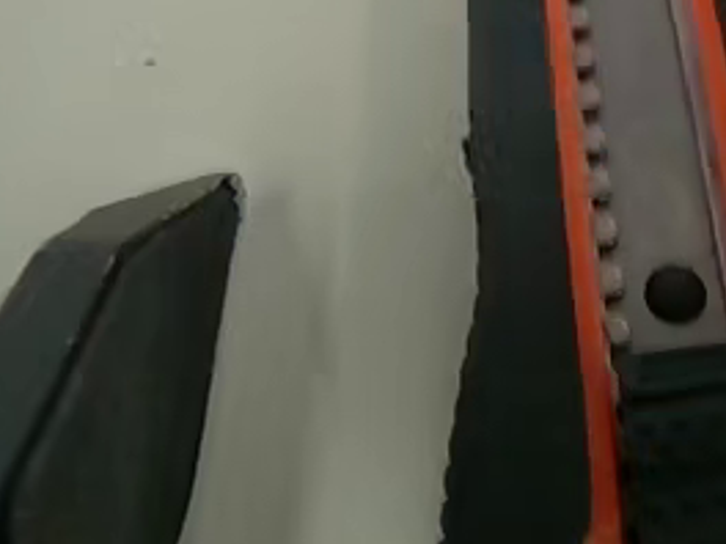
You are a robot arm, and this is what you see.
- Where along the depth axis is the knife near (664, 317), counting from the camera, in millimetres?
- Its depth is about 81 mm.
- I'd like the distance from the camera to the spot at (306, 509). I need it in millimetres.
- Somewhere near 96 mm.
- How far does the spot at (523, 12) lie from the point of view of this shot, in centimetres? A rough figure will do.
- Around 9 cm.
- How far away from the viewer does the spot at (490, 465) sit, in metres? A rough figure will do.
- The depth is 0.08 m.
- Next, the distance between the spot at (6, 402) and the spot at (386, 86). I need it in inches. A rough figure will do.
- About 2 in, straight-line.
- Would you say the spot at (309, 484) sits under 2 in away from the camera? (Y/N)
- N
